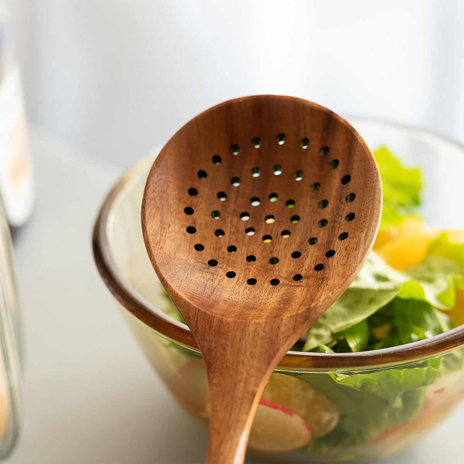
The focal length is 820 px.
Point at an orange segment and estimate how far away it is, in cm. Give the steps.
Pixel: (303, 402)
Opposite edges: (269, 380), (335, 424)
Apparent size = √((335 − 269)² + (424 − 380)²) = 79 px
Real size ≈ 3.1 cm
Depth = focal length × real size / apparent size = 820 × 3.1 / 79 = 32.2 cm
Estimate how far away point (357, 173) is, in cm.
32.2
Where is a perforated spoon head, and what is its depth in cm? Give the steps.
Pixel: (260, 208)
Opposite edges: (149, 255), (374, 162)
Apparent size = √((374 − 149)² + (255 − 162)²) = 243 px
Real size ≈ 9.8 cm
Depth = focal length × real size / apparent size = 820 × 9.8 / 243 = 33.1 cm
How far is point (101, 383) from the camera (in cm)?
43.0
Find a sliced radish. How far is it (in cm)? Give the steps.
Pixel: (278, 429)
Opposite edges: (253, 422), (311, 437)
Apparent size = √((311 − 253)² + (437 − 422)²) = 60 px
Real size ≈ 2.5 cm
Depth = focal length × real size / apparent size = 820 × 2.5 / 60 = 34.2 cm
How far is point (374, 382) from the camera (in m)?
0.312
